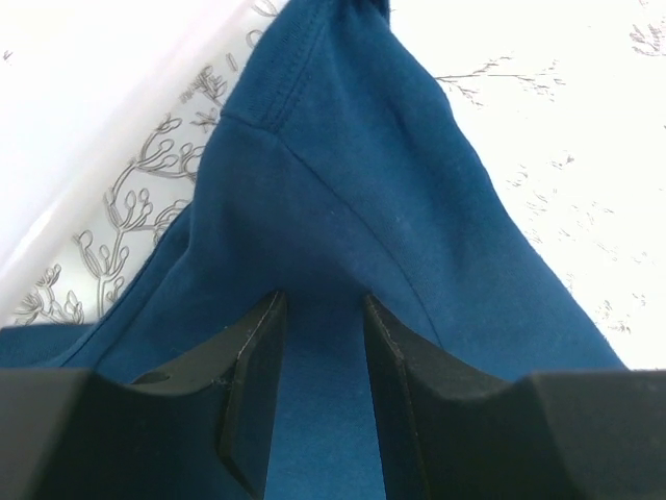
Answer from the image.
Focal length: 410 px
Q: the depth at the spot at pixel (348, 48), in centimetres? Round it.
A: 14 cm
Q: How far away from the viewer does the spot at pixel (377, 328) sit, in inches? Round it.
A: 4 in
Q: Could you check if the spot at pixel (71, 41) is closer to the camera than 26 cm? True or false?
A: true
